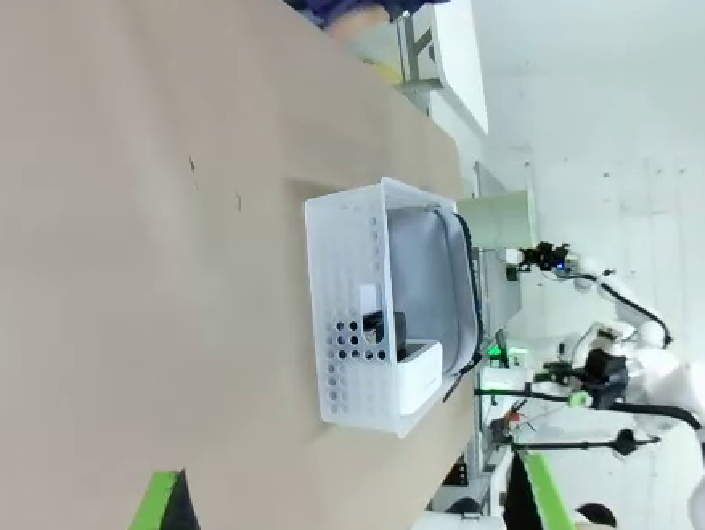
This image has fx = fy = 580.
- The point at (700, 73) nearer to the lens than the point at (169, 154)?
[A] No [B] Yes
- A
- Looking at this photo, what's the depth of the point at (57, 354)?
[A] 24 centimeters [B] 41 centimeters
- A
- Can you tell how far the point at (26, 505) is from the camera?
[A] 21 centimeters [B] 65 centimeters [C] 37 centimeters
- A
